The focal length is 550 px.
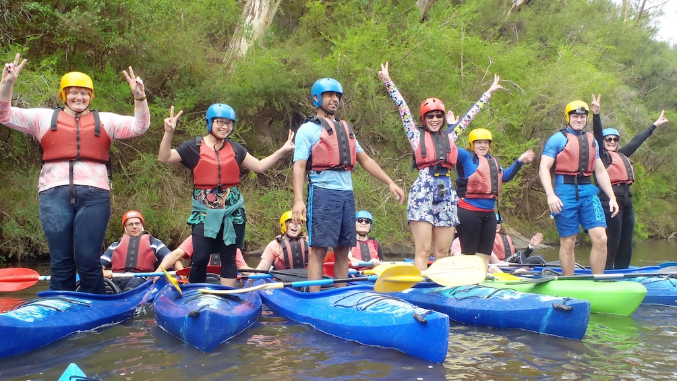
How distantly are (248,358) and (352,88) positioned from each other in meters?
9.91

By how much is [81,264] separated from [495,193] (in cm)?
378

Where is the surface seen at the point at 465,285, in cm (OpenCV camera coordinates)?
(109, 82, 471)

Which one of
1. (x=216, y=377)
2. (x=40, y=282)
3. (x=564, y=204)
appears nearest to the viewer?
(x=216, y=377)

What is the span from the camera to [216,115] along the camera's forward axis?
4.38 metres

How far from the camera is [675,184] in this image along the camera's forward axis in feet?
64.2

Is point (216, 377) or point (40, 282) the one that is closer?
point (216, 377)

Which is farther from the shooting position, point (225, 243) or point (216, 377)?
point (225, 243)

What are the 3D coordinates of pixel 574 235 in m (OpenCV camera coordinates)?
(2.21, 0.42, 5.12)

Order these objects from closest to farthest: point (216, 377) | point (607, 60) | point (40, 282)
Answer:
point (216, 377), point (40, 282), point (607, 60)

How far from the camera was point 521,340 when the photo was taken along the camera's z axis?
3.96 m

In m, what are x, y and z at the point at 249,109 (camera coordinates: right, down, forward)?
(-2.00, -1.83, 12.35)

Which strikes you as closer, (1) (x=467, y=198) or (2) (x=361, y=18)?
(1) (x=467, y=198)

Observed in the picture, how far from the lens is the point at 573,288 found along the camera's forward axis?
487cm

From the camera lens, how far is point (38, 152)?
10031mm

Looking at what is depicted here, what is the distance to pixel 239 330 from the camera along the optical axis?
416 cm

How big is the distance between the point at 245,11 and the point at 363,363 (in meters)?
11.9

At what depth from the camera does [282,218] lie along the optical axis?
6109mm

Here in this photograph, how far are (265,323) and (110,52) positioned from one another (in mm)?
8015

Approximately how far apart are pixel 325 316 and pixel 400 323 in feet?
2.81

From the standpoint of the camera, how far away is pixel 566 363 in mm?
3400

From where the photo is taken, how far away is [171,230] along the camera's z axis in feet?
36.0

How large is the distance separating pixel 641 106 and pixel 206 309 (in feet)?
56.6
